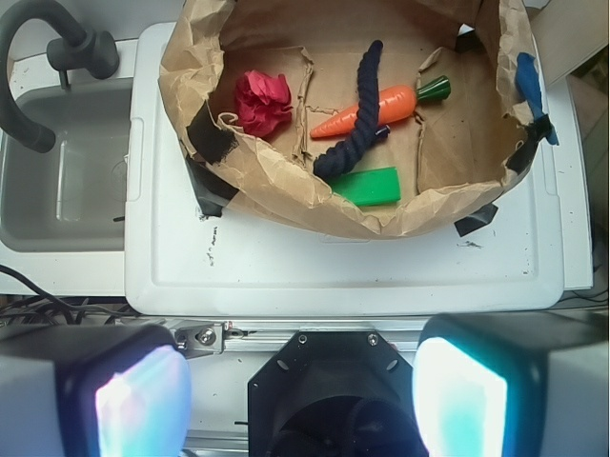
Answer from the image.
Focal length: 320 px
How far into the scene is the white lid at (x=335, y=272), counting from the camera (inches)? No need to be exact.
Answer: 11 inches
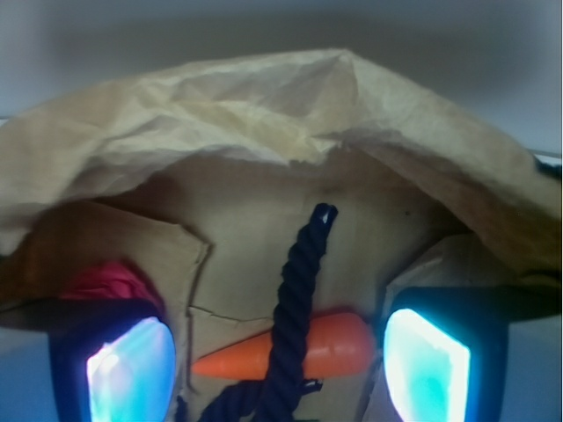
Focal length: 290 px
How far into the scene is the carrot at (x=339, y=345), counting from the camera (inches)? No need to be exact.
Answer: 5 inches
